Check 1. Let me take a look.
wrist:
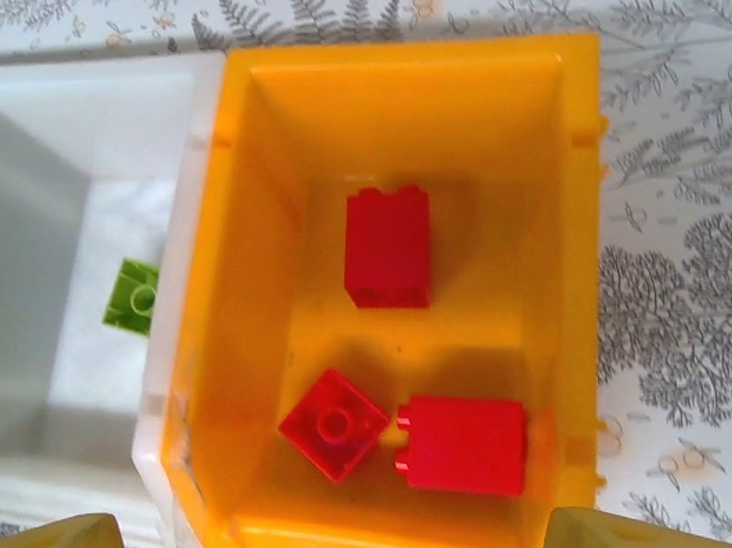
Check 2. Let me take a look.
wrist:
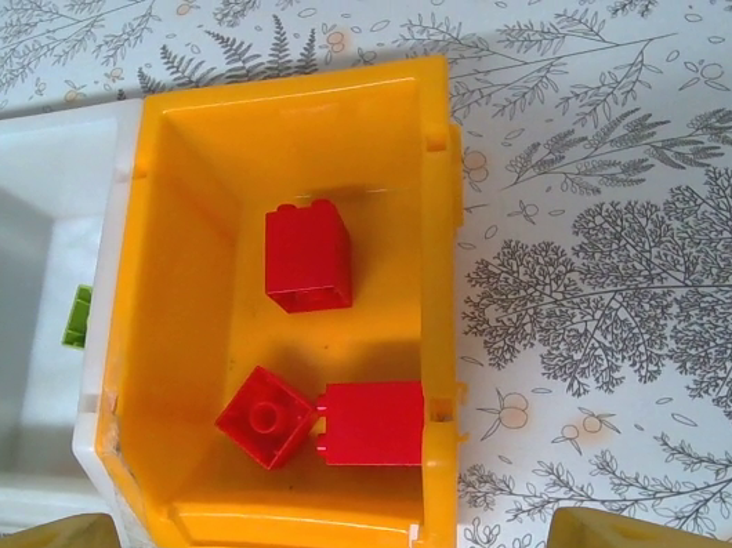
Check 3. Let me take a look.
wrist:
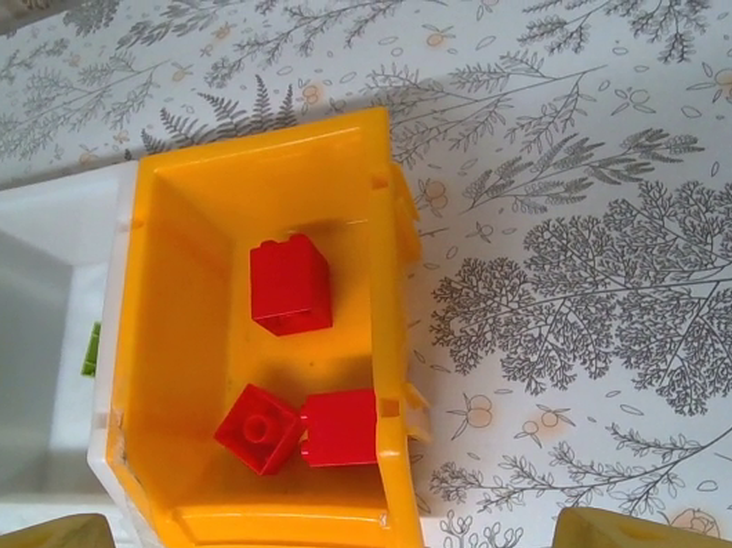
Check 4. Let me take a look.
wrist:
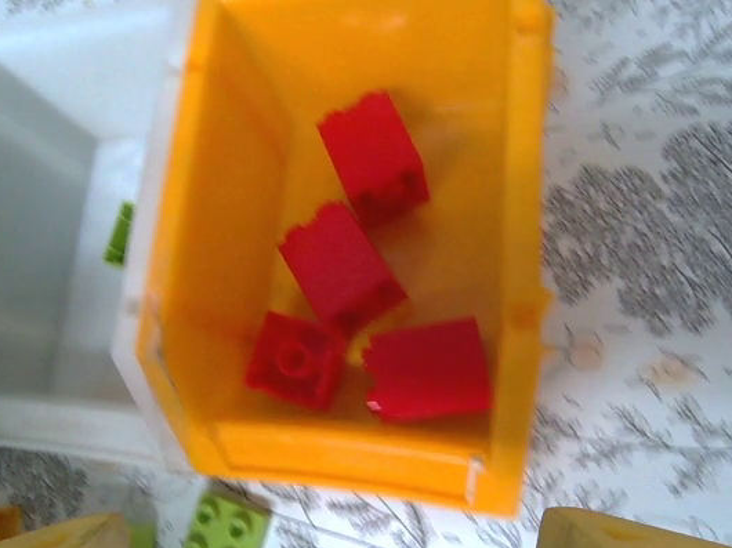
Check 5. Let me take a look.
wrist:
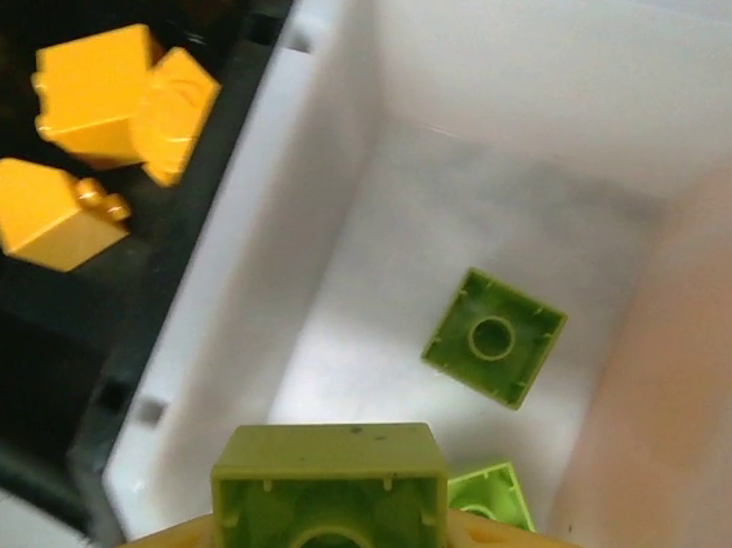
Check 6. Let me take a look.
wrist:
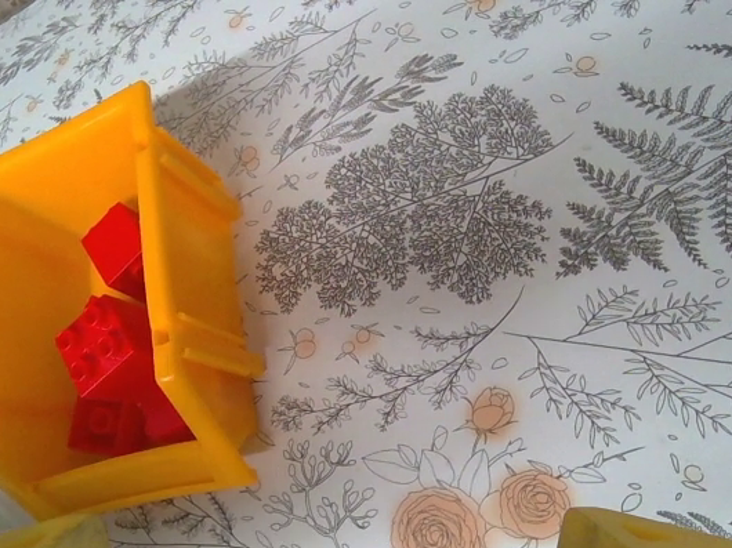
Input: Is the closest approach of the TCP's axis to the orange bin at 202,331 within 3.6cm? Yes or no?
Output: No
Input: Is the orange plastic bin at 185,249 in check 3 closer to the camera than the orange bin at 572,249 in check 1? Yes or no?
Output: No
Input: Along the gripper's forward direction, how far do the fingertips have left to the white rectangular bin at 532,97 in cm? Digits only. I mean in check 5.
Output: 8.9
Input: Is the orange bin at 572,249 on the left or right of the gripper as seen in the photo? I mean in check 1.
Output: right
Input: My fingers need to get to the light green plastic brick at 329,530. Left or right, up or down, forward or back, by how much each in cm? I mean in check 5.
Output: 0.1 left; 1.6 up; 1.4 back
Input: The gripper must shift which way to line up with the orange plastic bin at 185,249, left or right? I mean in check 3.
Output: left
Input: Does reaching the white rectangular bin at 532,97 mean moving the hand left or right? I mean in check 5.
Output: right
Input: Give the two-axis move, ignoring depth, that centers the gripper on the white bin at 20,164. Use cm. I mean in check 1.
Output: 13.7 left; 3.8 up
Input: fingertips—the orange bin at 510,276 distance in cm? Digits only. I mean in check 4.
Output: 8.5
